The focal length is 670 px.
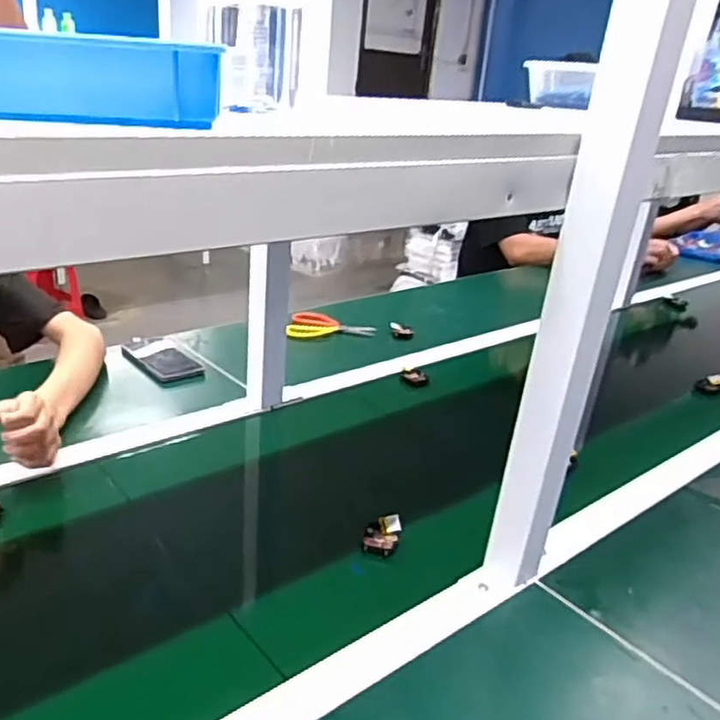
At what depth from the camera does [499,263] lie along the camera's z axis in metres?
1.961

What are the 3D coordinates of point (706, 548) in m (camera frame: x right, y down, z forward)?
(0.395, 0.218, 0.793)

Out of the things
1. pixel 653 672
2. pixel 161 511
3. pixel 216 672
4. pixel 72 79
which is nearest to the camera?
pixel 72 79

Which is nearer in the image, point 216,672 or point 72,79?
point 72,79

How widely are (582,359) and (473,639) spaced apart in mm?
267

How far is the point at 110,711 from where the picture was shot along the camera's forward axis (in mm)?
471

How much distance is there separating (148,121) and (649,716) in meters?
0.573

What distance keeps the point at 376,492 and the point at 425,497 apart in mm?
76

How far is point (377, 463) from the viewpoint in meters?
1.025

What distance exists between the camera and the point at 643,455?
114.9cm

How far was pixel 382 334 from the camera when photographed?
128.6 cm

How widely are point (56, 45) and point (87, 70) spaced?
16 millimetres

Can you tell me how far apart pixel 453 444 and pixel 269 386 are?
0.288 meters

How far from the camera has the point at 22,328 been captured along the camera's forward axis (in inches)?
39.98

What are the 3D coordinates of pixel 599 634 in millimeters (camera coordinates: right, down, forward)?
(217, 253, 619)

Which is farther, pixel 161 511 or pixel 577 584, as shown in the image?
pixel 161 511

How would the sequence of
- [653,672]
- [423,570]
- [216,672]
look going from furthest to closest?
[423,570]
[653,672]
[216,672]

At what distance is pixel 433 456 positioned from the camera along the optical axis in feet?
3.314

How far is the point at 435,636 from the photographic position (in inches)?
23.25

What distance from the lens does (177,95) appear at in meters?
0.323

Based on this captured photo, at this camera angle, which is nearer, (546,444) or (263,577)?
(546,444)

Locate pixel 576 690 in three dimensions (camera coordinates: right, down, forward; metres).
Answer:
(0.181, 0.280, 0.567)

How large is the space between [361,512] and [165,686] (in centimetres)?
55.6
